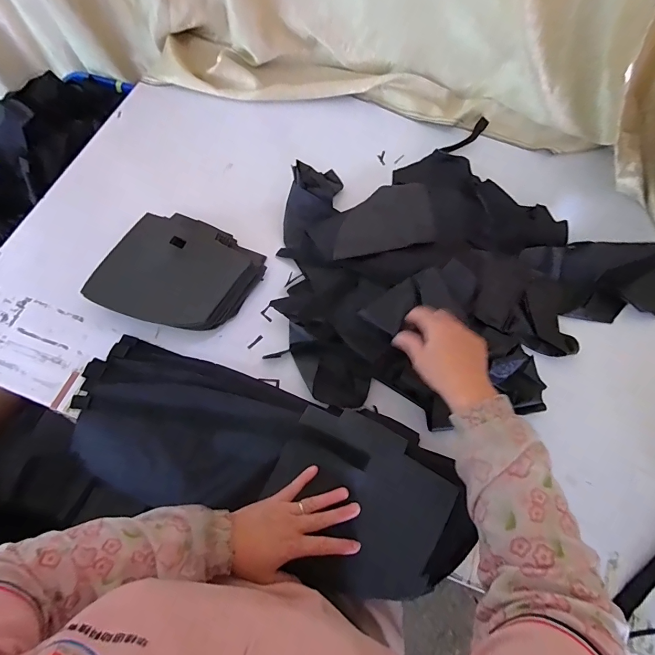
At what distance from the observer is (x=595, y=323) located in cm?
61.7

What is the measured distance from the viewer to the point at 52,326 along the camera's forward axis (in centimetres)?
62.7

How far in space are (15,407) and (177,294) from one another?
0.773m

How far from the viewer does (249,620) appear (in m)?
0.320

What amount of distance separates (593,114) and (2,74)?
63.31 inches

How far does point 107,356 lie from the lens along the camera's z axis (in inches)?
23.75

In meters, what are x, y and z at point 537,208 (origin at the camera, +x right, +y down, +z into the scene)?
(0.377, -0.214, 0.678)

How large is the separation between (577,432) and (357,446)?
339 millimetres

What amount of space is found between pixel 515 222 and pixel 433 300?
9.13 inches

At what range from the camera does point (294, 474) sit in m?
0.499

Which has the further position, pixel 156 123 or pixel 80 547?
pixel 156 123

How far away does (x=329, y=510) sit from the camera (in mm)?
474

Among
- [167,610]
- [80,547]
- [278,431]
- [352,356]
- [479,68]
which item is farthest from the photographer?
[479,68]

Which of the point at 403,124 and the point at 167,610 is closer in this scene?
the point at 167,610

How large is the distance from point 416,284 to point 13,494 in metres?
1.032

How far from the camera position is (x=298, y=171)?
64.9 centimetres

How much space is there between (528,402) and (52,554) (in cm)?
58.3

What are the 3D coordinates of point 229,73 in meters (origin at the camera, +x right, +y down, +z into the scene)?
(-0.216, -0.556, 0.829)

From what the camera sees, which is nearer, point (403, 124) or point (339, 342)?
point (339, 342)

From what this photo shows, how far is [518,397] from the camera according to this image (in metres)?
0.526

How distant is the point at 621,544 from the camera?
0.499m

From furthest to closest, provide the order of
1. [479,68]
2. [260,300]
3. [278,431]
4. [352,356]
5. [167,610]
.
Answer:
[479,68]
[260,300]
[352,356]
[278,431]
[167,610]

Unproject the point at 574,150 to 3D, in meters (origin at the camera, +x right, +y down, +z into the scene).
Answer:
(0.490, -0.350, 0.749)
